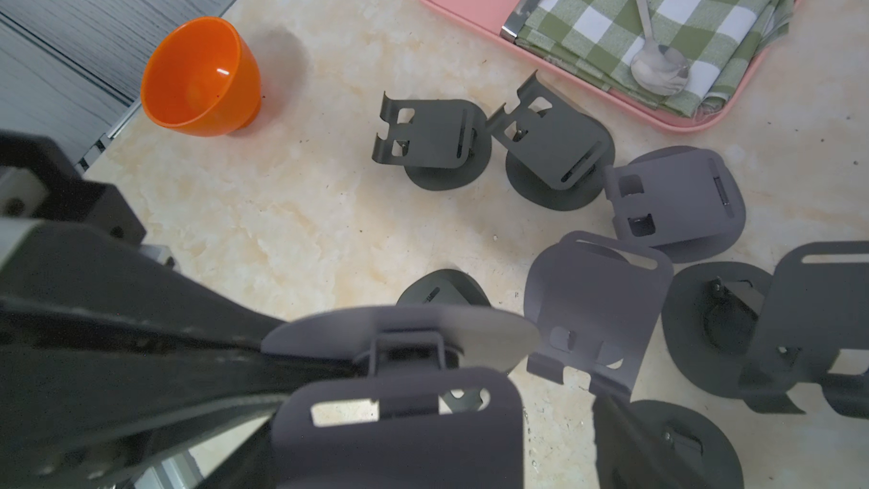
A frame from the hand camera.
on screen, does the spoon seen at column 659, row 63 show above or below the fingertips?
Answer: Above.
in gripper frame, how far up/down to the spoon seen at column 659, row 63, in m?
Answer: Up: 0.078 m.
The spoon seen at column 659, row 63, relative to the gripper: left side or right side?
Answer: Right.
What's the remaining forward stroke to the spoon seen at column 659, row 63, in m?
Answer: 0.208 m.
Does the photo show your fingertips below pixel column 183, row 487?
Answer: No.
